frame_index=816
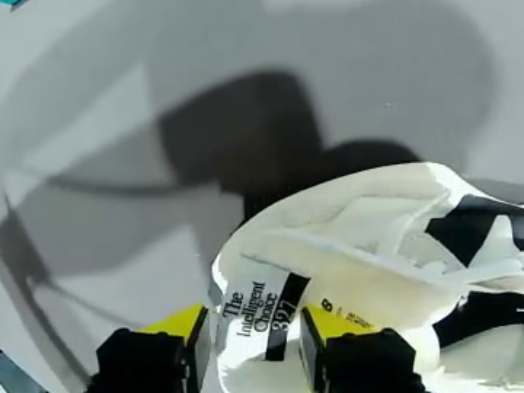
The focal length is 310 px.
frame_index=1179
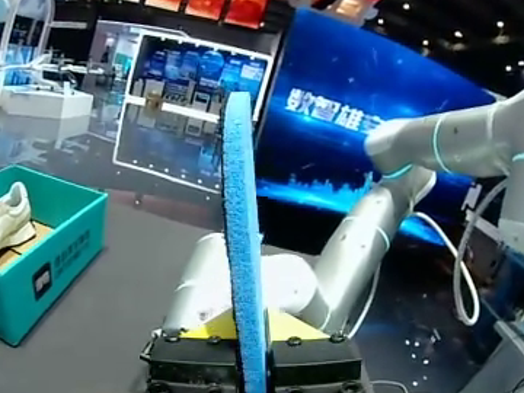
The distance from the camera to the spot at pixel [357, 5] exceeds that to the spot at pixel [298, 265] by 492.1 cm.
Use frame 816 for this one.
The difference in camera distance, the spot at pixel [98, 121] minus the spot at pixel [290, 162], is 4.4 cm.
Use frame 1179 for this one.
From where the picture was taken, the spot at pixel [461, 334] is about 192.4 cm away.
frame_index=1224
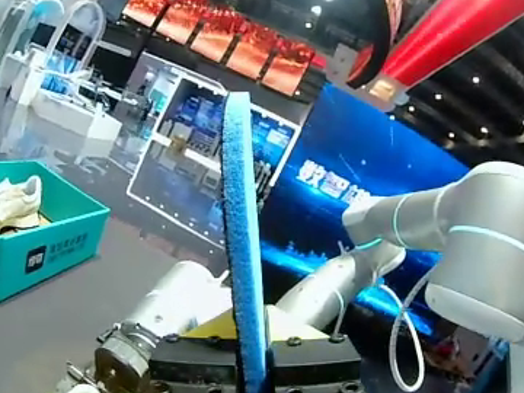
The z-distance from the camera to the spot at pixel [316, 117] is 216.1 cm.
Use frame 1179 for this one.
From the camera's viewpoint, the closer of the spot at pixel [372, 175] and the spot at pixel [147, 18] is the spot at pixel [372, 175].
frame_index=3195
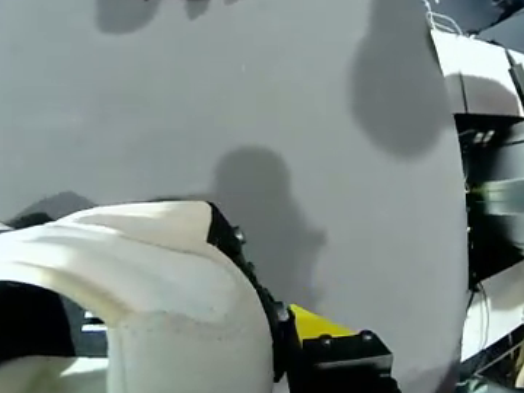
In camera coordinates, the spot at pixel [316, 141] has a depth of 29.6 cm.
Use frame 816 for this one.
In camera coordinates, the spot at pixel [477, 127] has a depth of 15.1 cm.
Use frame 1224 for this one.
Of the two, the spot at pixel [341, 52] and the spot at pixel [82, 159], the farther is the spot at pixel [341, 52].
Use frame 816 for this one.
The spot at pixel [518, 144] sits 14.2 cm from the camera.
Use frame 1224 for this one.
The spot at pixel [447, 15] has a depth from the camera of 348.9 cm.
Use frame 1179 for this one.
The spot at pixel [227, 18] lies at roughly 551.7 cm from the camera.
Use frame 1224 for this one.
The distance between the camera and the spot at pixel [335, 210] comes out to 222.3 cm.
